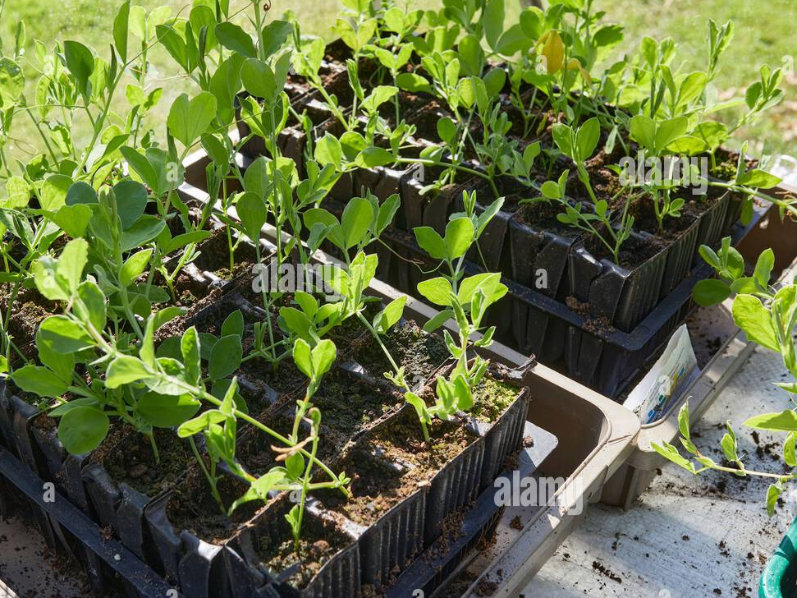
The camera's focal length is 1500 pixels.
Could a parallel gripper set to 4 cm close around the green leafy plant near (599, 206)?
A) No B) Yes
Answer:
A
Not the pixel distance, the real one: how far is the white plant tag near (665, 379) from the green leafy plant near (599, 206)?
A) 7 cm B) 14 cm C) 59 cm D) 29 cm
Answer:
B
